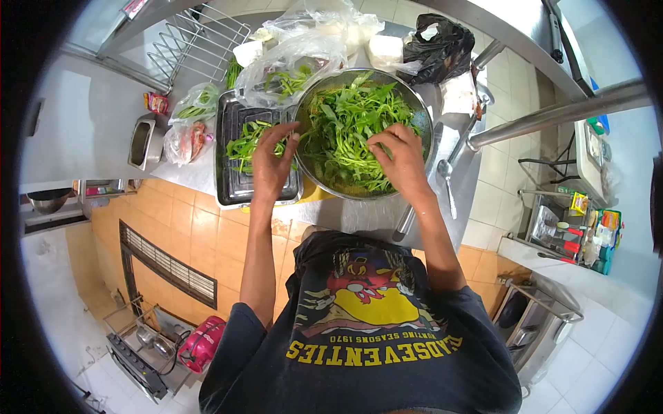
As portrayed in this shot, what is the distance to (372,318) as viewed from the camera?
260mm

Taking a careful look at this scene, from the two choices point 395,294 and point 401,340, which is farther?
point 395,294

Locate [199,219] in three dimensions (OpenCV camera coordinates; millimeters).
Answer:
(-1176, 105, 1433)

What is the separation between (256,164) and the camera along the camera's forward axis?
330 millimetres

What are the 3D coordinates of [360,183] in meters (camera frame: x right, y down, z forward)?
(0.039, -0.052, 0.486)

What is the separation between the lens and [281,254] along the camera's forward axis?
1.46 m

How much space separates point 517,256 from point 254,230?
5.501ft

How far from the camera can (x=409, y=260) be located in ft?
1.51

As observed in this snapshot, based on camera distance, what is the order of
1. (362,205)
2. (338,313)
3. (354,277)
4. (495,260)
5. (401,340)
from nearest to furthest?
(401,340)
(338,313)
(354,277)
(362,205)
(495,260)

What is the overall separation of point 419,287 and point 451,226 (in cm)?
24.8

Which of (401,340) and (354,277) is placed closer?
(401,340)

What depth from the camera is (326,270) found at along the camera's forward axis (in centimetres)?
40.7

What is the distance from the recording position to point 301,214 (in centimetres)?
157.6

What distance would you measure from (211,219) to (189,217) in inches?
11.44

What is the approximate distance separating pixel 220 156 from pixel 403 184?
0.48 m

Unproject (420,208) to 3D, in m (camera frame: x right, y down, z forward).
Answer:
(0.125, 0.003, 0.331)

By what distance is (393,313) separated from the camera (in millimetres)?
270

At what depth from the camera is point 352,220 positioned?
21.67 inches

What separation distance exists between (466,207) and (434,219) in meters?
0.27

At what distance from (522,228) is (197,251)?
9.145 ft

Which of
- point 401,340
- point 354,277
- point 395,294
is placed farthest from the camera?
point 354,277

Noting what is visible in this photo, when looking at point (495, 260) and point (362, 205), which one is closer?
point (362, 205)

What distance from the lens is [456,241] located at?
558 millimetres
